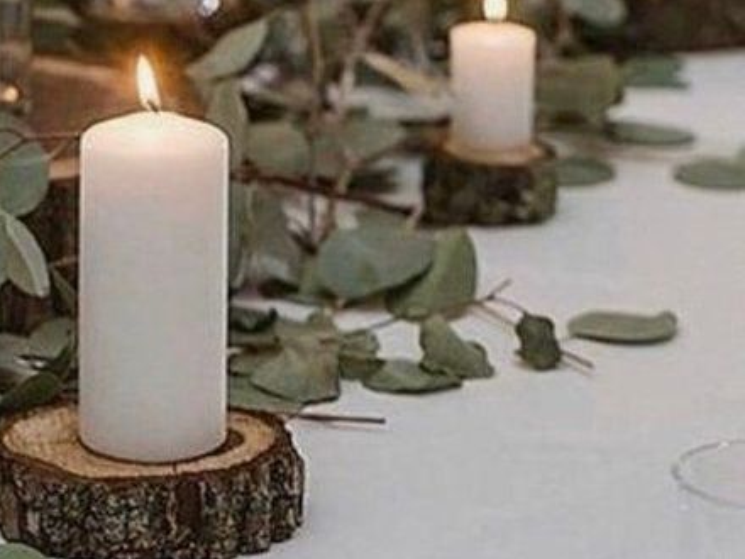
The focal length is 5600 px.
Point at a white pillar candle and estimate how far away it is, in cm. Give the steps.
Pixel: (153, 283)
Endpoints: (146, 60), (153, 459)
Size in the image = √((153 − 146)² + (459 − 60)²) = 399 px
True size ≈ 17.5 cm
Depth = focal length × true size / size in the image = 5600 × 17.5 / 399 = 245.6 cm
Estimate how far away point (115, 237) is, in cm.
245.2
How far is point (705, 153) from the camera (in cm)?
303.6
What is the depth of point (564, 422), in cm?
263.2
